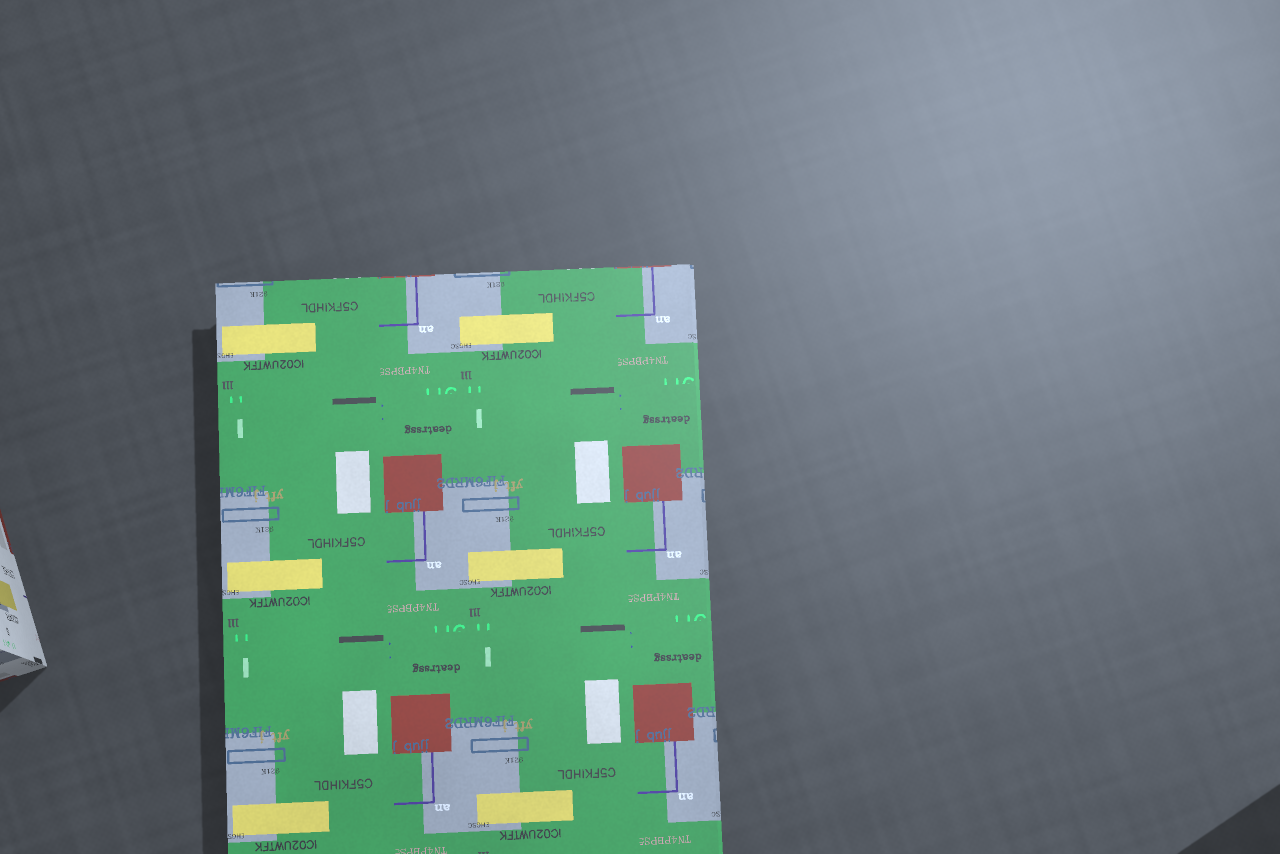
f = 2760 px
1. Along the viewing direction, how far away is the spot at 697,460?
685 millimeters
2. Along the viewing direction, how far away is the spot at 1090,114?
725 millimeters
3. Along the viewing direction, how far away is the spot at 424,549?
681 millimeters
